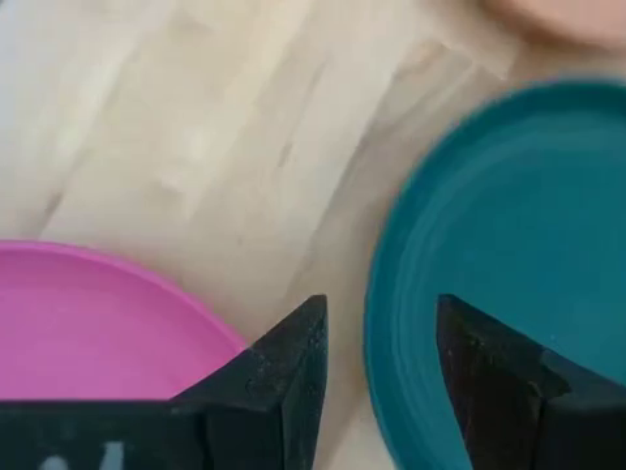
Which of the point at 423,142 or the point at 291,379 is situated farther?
the point at 423,142

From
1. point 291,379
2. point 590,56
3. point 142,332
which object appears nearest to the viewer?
point 291,379

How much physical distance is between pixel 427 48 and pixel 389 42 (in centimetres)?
1.7

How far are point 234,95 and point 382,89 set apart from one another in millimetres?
62

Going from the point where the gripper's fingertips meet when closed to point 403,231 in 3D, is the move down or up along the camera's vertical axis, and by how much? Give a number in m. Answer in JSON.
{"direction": "up", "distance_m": 0.021}

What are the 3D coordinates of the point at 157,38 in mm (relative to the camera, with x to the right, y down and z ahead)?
(-61, -77, 172)

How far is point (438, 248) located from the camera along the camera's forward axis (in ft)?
0.567

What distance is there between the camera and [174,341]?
6.29 inches

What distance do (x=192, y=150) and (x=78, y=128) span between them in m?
0.042

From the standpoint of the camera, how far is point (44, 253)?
0.142 m

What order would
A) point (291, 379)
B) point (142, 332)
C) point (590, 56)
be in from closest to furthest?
point (291, 379), point (142, 332), point (590, 56)

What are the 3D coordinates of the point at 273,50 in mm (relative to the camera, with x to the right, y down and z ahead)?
(-16, -76, 175)

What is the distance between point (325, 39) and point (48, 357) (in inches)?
6.37

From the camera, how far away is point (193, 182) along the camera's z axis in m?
0.170

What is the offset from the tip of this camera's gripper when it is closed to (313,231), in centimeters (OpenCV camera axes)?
(-1.9, -2.1, 6.5)

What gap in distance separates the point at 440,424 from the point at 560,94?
0.144 meters

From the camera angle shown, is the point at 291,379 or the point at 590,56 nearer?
the point at 291,379

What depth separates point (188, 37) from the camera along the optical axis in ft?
0.567

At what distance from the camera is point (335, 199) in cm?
17.4

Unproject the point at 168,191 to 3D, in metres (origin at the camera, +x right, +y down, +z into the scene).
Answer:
(-0.055, -0.017, 0.169)

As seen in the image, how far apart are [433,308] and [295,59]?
11.8 cm

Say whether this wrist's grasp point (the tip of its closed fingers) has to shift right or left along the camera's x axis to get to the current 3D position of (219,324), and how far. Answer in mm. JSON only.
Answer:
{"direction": "left", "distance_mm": 52}

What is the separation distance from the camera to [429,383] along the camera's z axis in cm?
17.1

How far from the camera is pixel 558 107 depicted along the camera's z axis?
168mm

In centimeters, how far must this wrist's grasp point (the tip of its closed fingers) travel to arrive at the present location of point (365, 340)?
5.9

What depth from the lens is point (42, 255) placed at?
142 mm
